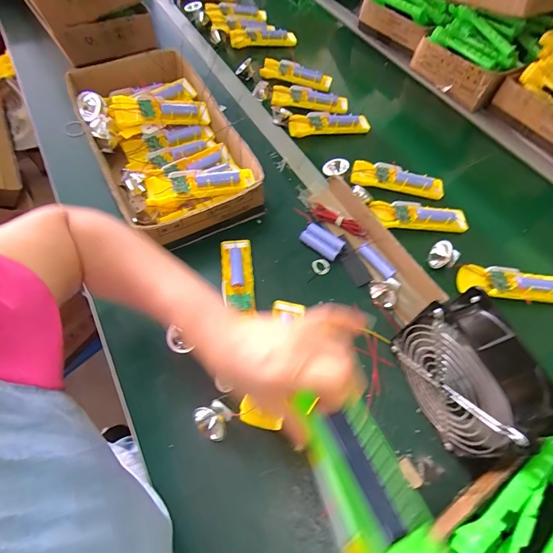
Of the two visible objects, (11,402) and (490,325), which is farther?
(490,325)

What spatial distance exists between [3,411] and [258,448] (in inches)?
10.82

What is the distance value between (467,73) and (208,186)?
24.86 inches

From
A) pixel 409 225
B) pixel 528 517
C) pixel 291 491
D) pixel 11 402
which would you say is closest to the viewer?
pixel 11 402

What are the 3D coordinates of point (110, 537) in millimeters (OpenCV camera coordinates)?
(-109, 171, 220)

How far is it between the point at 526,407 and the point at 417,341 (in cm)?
11.2

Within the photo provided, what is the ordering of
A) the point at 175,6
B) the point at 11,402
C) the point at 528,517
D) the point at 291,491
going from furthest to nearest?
1. the point at 175,6
2. the point at 291,491
3. the point at 528,517
4. the point at 11,402

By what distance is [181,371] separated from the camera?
0.436 m

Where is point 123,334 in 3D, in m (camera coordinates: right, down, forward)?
(-0.200, 0.076, 0.438)

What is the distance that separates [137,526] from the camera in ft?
0.803

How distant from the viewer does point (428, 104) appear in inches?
31.68

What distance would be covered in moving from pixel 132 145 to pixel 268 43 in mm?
497

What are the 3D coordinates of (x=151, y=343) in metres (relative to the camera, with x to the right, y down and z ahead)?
(-0.166, 0.089, 0.444)

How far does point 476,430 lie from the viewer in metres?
0.331

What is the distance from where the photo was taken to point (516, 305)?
53.0 cm

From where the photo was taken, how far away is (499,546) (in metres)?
0.278

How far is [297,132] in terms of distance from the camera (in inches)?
26.48

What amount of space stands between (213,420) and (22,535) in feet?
0.727

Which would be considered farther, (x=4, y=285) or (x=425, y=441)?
(x=425, y=441)

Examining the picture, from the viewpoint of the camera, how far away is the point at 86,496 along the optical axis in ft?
0.712

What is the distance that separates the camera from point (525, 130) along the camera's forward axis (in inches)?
27.60

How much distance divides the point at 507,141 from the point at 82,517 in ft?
3.077

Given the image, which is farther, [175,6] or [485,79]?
[175,6]
